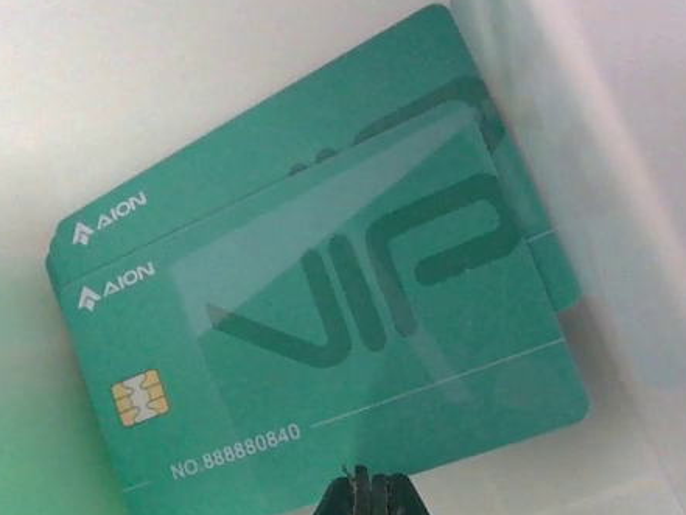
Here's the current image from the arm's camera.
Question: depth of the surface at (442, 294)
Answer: About 0.097 meters

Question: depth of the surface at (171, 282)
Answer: About 0.112 meters

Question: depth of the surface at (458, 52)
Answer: About 0.098 meters

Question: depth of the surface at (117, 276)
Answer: About 0.116 meters

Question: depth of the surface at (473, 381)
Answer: About 0.095 meters

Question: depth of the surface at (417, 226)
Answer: About 0.098 meters

